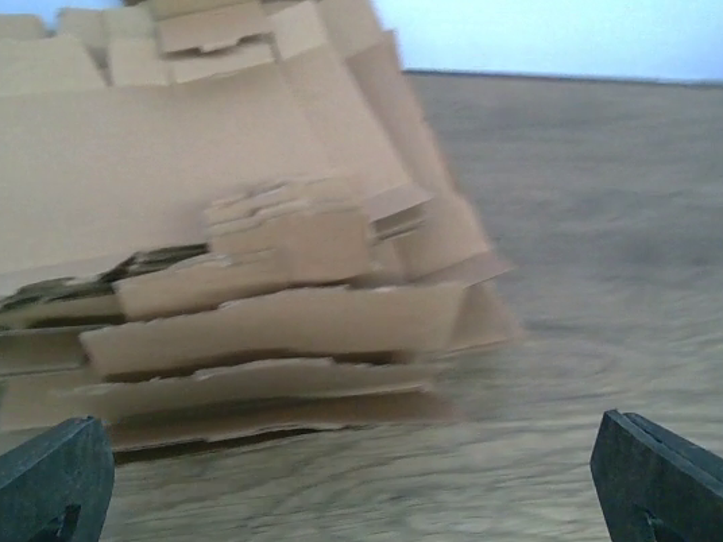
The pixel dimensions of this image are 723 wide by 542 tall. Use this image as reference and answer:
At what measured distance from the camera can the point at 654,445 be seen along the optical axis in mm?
79

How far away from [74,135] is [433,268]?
0.273 metres

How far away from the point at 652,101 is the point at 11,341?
60.1 cm

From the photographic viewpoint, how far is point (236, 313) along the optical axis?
23.7 cm

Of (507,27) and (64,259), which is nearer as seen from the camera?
(64,259)

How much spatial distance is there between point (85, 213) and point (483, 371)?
27.0cm

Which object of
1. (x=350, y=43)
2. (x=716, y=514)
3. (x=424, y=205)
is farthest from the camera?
(x=350, y=43)

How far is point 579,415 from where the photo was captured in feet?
1.051

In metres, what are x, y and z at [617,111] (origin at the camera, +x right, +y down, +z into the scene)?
(0.258, -0.162, 0.531)

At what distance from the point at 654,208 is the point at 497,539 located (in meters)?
0.312

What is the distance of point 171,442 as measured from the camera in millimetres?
259

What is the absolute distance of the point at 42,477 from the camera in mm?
75

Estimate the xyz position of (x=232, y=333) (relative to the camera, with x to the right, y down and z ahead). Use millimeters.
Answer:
(-60, 29, 245)

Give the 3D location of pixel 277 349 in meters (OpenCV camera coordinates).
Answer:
(-0.042, 0.039, 0.262)

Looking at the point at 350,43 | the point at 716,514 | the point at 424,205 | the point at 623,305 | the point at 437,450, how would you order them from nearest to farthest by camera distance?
the point at 716,514, the point at 437,450, the point at 424,205, the point at 623,305, the point at 350,43

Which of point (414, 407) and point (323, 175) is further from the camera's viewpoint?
point (323, 175)

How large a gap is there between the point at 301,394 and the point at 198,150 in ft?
0.707

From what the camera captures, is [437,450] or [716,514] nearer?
[716,514]

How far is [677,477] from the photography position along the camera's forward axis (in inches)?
2.88

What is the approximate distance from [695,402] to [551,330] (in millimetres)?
95

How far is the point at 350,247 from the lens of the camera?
0.301 m

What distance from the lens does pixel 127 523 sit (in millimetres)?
257

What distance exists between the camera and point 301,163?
38.3 centimetres
